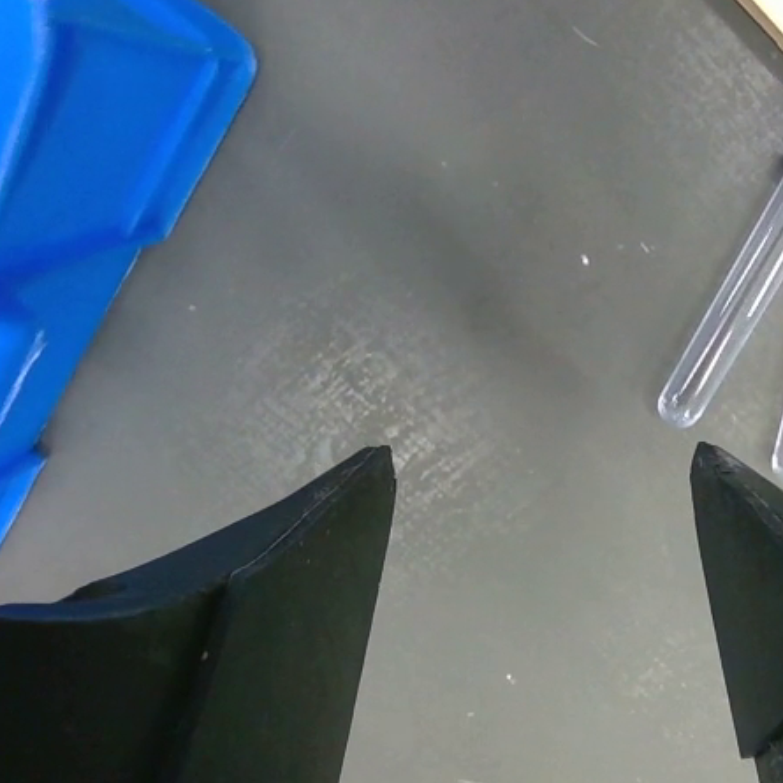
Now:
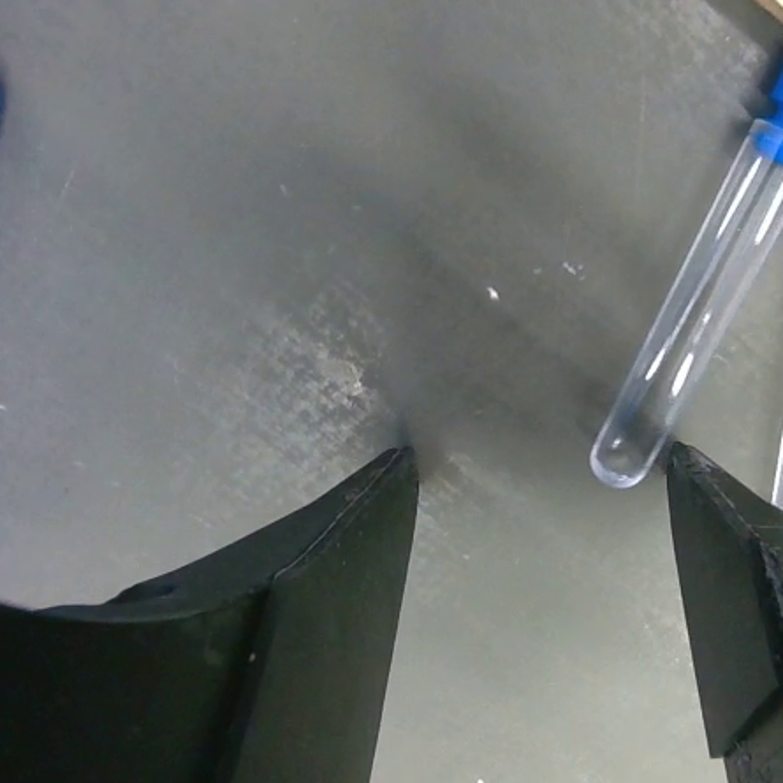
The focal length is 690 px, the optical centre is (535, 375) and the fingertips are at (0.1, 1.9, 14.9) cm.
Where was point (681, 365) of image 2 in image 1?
[728, 333]
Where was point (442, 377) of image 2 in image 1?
[538, 321]
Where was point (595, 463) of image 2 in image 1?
[661, 404]
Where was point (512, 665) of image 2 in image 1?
[552, 576]
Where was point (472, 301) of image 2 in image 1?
[568, 265]
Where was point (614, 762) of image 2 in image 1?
[616, 673]
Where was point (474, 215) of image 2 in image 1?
[578, 200]
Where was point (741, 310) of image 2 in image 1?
[775, 296]
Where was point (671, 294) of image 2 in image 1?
[726, 280]
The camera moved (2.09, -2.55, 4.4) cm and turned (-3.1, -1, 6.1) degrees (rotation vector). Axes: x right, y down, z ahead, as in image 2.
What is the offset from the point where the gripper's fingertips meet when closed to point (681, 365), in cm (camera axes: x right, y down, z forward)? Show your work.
Match in image 1: (728, 333)
Lens distortion: small
With the camera's turn undone = (728, 333) rotated by (3.1, 1, -6.1) degrees = (735, 274)
Disparity in y = 274 - 365 = -91 px
Pixels from centre = 274 - 375 = -101 px
Depth = (focal length * move down - pixels from centre * move ahead) / disparity = (690 * (-2.55) - (-101) * 4.4) / (-91) = (-1759.5 - (-444.4)) / (-91) = -1315.1 / (-91) = 14.5 cm
Right of the camera = (x - centre x) * depth / focal length = (681 - 535) * 14.5 / 690 = 3.1 cm
Down from the camera = (y - centre y) * depth / focal length = (365 - 375) * 14.5 / 690 = -0.2 cm
From the fingertips = (right, down, depth) - fingertips = (3.1, -0.2, 14.5) - (0.1, 1.9, 14.9) = (3.0, -2.1, -0.4) cm
Between the fingers? maybe
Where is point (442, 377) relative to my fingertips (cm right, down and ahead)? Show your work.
Match in image 1: (538, 321)
Lens distortion: small
With the camera's turn undone = (538, 321) rotated by (3.1, 1, -6.1) degrees = (542, 283)
Disparity in x = 542 - 442 = 100 px
Pixels from centre = 542 - 535 = 7 px
Depth = (focal length * move right - pixels from centre * move ahead) / disparity = (690 * 2.09 - 7 * 4.4) / 100 = (1442.1 - 30.8) / 100 = 1411.3 / 100 = 14.1 cm
Right of the camera = (x - centre x) * depth / focal length = (442 - 535) * 14.1 / 690 = -1.9 cm
Down from the camera = (y - centre y) * depth / focal length = (377 - 375) * 14.1 / 690 = 0.0 cm
From the fingertips = (right, down, depth) - fingertips = (-1.9, 0.0, 14.1) - (0.1, 1.9, 14.9) = (-2.0, -1.9, -0.8) cm
Between the fingers? no
